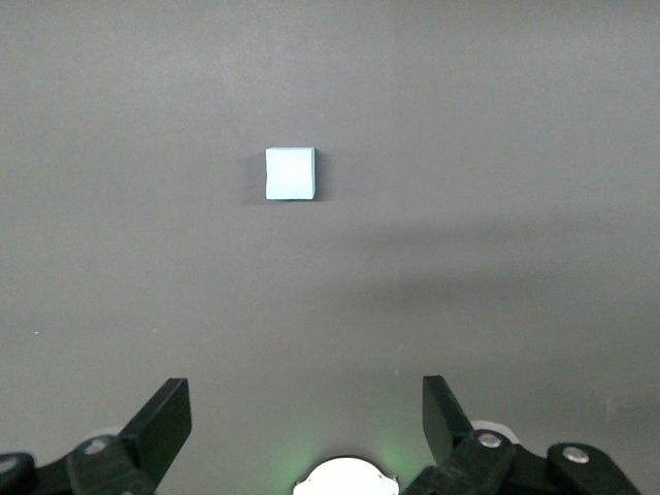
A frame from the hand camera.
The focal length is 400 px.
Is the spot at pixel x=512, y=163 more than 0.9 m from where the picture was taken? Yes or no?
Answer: No.
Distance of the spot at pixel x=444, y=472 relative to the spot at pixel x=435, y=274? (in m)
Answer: 0.516 m.
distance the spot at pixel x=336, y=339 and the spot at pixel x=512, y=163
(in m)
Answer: 0.359 m.
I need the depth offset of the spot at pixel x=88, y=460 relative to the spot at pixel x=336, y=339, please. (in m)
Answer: -0.518 m.
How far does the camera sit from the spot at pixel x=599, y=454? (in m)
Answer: 0.097 m.
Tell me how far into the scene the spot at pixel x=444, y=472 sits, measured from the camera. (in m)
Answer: 0.088 m.
